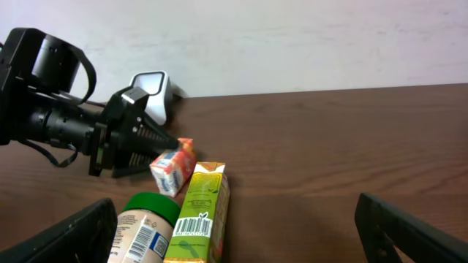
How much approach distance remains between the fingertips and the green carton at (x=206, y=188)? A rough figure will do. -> 14 cm.
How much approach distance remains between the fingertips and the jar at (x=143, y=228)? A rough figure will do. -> 9 cm.
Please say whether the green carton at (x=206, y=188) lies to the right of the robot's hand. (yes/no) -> No.
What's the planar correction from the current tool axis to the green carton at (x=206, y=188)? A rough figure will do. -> 3 cm left, 9 cm down.
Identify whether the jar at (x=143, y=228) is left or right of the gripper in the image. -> Left.
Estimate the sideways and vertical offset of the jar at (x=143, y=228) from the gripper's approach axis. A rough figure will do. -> 8 cm left, 10 cm down.
